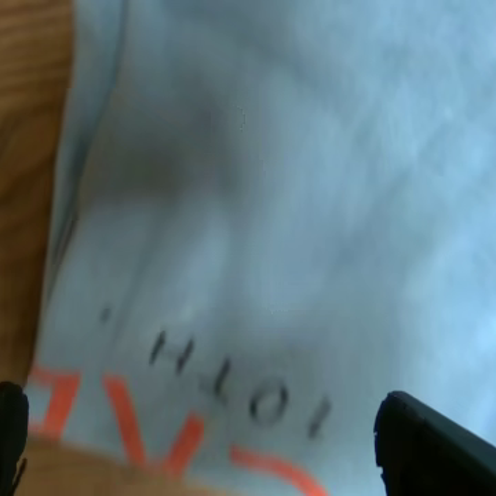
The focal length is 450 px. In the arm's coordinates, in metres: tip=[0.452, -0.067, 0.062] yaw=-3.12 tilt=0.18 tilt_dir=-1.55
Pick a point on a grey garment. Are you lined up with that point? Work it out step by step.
Grey garment: at (352, 171)
Going straight down, the gripper lands at: (203, 300)
Error right in the image ≈ 0.048 m
Error up in the image ≈ 0.044 m
Image right, in the arm's axes = (cos(yaw), sin(yaw)) = (cos(-3.12), sin(-3.12)) = (-1.000, -0.022)
Image up, in the arm's axes = (-sin(yaw), cos(yaw)) = (0.022, -1.000)
Move = error right × image right + error up × image up = 0.048 × (-1.000, -0.022) + 0.044 × (0.022, -1.000) = (-0.047, -0.045) m
New position = tip + move = (0.452, -0.067) + (-0.047, -0.045) = (0.405, -0.112) m
Length of the move = √((-0.047)² + (-0.045)²) = 0.065 m
Lined up (within 0.02 m)? 0.065 ≥ 0.02, so no
